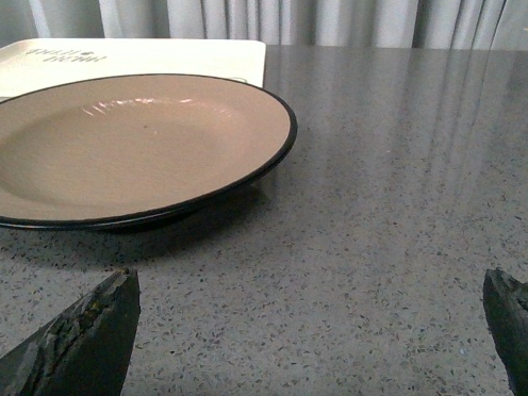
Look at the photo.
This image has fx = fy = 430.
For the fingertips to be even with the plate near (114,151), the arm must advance 20 centimeters.
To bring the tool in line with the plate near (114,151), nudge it left.
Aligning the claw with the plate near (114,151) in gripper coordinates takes 12 centimeters left and 6 centimeters down.
